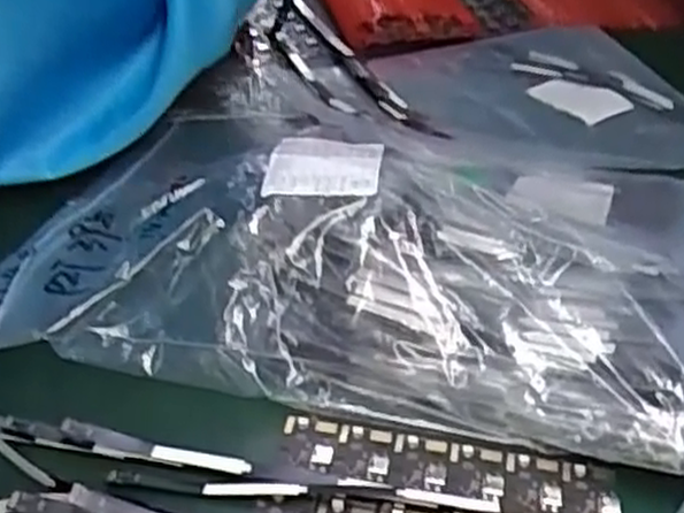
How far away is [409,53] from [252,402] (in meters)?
0.37

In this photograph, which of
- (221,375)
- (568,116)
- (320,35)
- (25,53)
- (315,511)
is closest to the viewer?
(315,511)

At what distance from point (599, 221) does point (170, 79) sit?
0.815 feet

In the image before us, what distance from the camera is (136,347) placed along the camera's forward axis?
1.206 ft

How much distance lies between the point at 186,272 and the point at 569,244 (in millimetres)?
165

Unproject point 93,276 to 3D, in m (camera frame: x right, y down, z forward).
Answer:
(-0.104, 0.009, 0.380)

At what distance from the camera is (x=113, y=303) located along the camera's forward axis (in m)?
0.37

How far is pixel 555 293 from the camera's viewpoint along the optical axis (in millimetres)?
364

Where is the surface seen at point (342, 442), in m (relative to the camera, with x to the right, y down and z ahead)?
(0.000, 0.075, 0.351)

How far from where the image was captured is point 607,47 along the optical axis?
67.7 cm

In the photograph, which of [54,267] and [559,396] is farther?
[54,267]

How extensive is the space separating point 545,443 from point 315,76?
1.149 feet

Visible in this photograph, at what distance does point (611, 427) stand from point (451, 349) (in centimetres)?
7.0

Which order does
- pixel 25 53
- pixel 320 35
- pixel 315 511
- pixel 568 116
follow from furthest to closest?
1. pixel 320 35
2. pixel 568 116
3. pixel 25 53
4. pixel 315 511

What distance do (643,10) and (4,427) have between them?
32.83 inches

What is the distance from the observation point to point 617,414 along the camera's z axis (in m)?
0.32

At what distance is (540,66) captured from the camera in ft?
2.07

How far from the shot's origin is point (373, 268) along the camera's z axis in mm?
367

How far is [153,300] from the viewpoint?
14.78 inches

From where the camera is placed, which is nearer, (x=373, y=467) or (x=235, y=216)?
(x=373, y=467)

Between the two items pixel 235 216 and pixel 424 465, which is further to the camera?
pixel 235 216

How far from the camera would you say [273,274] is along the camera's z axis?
0.37 meters

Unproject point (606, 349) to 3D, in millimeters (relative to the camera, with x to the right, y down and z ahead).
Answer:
(108, 38, 346)
